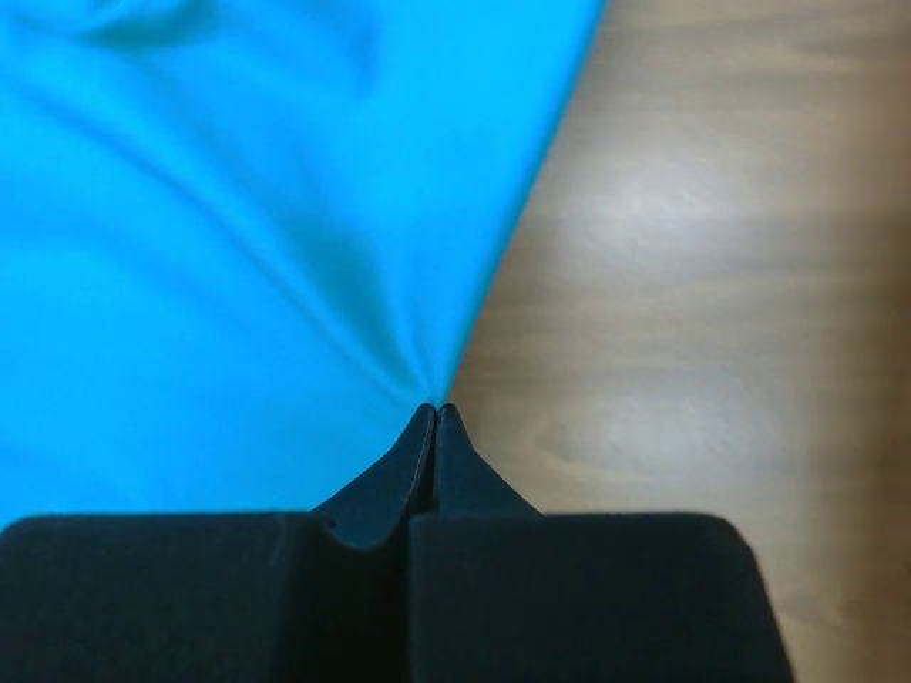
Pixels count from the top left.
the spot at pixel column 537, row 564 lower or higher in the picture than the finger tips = lower
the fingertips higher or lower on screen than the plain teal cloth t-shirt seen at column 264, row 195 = lower
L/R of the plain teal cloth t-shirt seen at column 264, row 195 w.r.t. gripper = left
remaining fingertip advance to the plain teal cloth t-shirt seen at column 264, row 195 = 0.087 meters
